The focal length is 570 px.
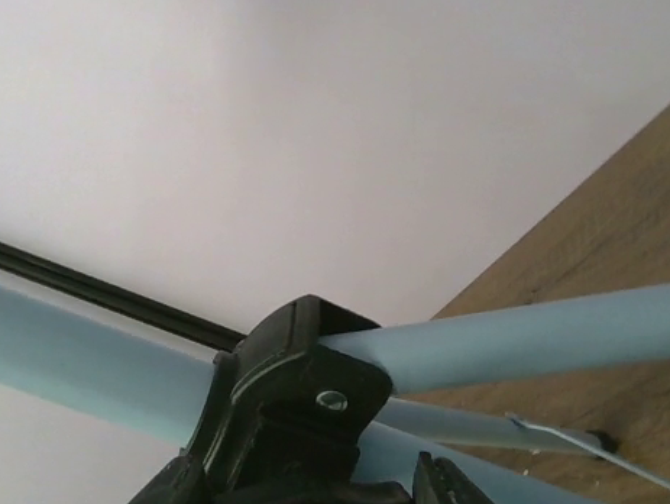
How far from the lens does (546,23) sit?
17.29 inches

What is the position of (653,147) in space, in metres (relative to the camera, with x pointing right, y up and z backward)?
(0.251, 0.082, -0.464)

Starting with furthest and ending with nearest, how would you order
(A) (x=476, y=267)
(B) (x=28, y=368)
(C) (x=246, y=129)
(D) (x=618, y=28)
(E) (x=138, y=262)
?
1. (E) (x=138, y=262)
2. (A) (x=476, y=267)
3. (C) (x=246, y=129)
4. (D) (x=618, y=28)
5. (B) (x=28, y=368)

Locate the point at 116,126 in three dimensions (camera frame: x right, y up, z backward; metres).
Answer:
(-0.231, 0.132, -0.591)

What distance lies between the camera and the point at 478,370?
0.110m

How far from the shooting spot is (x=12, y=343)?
0.343ft

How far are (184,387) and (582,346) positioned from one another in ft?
0.259

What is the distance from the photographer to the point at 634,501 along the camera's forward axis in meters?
0.338

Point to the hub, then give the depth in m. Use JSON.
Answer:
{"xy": [291, 449], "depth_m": 0.103}

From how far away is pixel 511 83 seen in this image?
1.573 ft

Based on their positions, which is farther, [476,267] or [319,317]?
[476,267]

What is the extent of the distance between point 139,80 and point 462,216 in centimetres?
34.9

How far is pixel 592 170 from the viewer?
528 mm

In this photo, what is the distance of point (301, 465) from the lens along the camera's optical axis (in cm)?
10.4

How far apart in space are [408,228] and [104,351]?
1.756 feet

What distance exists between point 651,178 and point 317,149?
290 mm

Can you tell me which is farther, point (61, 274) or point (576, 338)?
point (61, 274)

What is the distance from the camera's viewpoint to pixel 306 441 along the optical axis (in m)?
0.104
